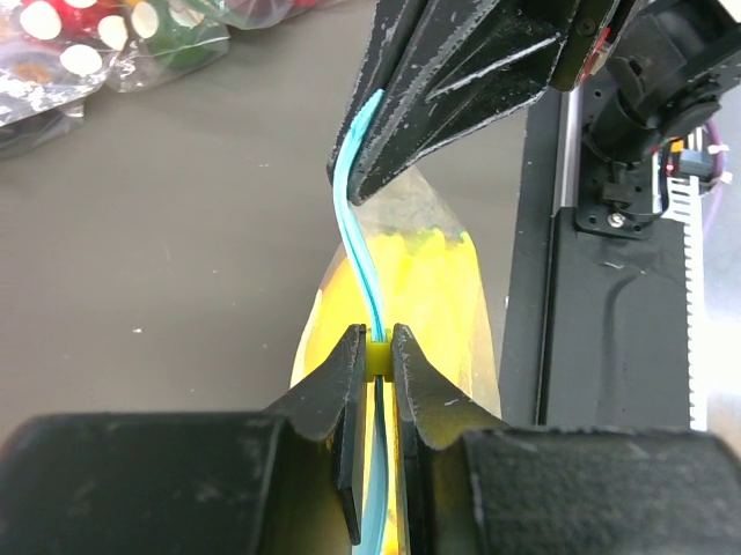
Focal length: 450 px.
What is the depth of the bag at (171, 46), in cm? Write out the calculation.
Physical span: about 9.0 cm
Endpoints: (125, 46), (227, 46)
Span in the image = 227 - 125 = 102 px
Depth = focal length * physical span / span in the image = 450 * 9.0 / 102 = 39.7 cm
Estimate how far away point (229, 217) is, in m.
0.406
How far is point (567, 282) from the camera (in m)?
0.394
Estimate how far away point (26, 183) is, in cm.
40.9
